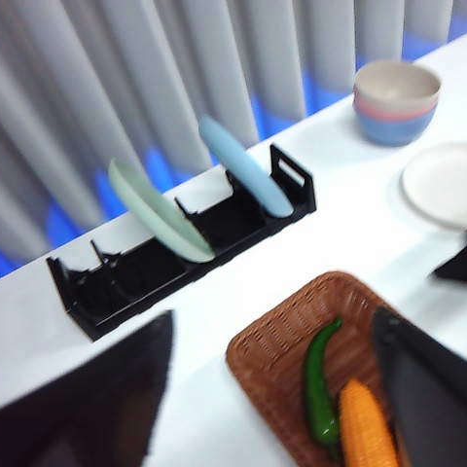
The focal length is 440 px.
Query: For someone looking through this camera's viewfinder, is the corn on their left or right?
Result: Right
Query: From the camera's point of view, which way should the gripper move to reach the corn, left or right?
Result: Right
